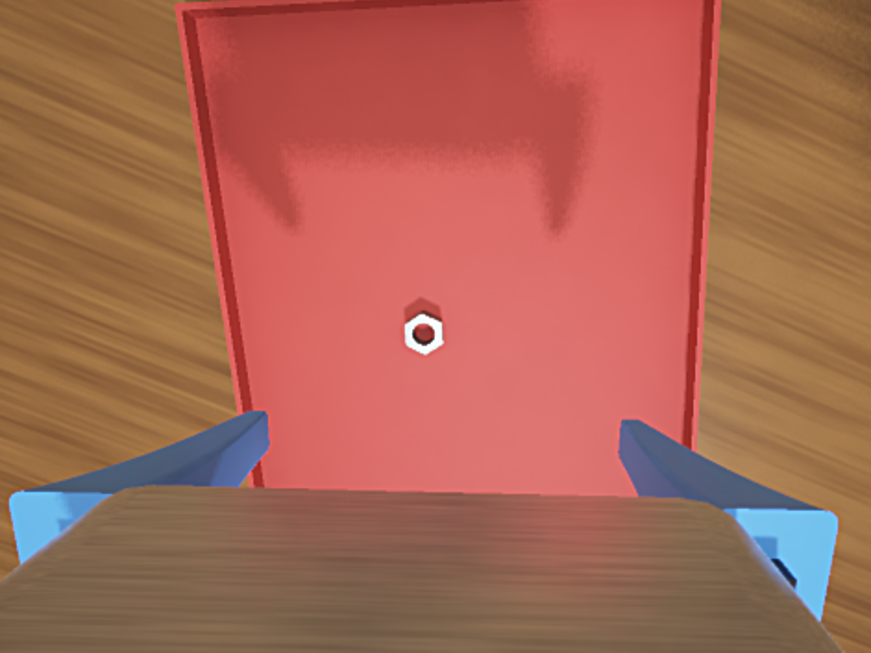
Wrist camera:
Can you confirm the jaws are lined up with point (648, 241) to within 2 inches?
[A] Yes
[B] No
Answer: [B]
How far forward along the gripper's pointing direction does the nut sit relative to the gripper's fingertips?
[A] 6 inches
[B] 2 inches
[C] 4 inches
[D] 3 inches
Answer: [D]
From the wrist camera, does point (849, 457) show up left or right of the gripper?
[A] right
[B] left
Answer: [A]
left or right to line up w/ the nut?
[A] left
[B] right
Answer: [A]
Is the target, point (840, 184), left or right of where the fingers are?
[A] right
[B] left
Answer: [A]
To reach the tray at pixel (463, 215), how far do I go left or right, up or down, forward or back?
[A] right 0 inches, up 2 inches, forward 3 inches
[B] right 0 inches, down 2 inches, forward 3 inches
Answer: [A]
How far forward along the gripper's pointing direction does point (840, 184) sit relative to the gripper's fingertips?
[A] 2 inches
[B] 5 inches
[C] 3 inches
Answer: [C]
